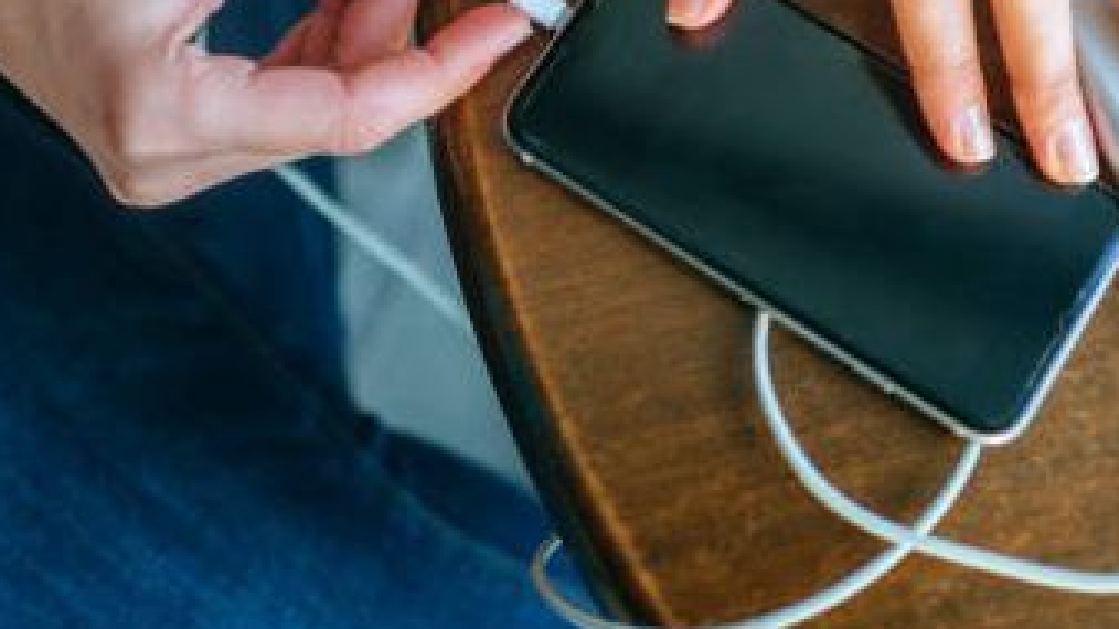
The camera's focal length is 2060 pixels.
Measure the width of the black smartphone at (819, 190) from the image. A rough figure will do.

7 cm

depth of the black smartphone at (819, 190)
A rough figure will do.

49 cm

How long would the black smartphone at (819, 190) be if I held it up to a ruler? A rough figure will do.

14 cm

